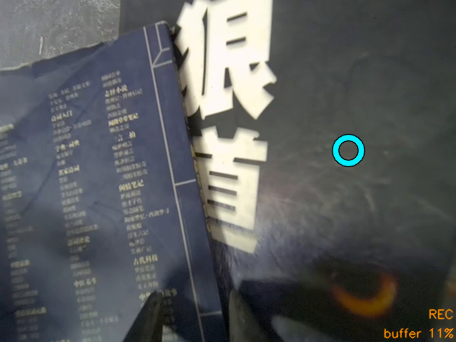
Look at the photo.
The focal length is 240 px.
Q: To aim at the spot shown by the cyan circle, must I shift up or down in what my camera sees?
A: up
